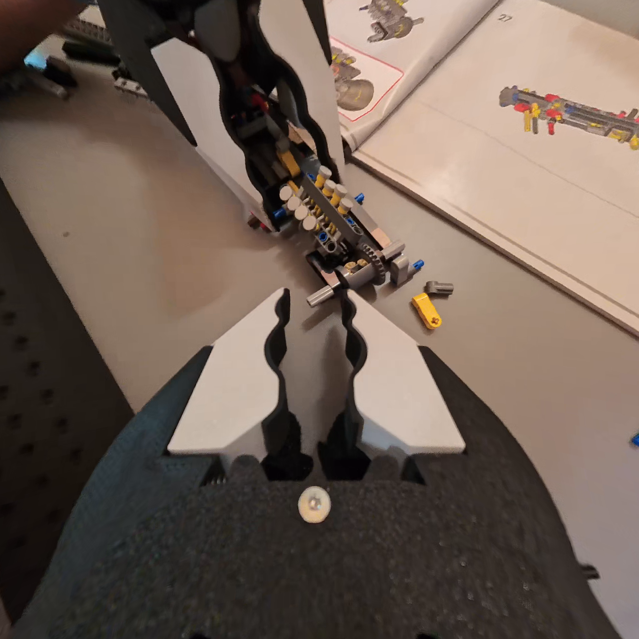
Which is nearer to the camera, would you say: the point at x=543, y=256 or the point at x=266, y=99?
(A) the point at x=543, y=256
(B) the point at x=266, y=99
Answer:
A
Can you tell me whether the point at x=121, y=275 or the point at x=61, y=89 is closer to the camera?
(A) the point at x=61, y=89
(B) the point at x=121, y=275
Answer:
B
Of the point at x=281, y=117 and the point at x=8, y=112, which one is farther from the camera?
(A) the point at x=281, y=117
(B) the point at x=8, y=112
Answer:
B
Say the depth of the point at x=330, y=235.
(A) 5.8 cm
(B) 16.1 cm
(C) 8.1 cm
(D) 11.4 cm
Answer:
B
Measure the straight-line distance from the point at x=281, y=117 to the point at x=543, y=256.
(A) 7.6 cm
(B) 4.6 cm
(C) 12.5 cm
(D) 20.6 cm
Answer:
D
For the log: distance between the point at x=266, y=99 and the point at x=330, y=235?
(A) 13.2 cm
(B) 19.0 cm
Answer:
A
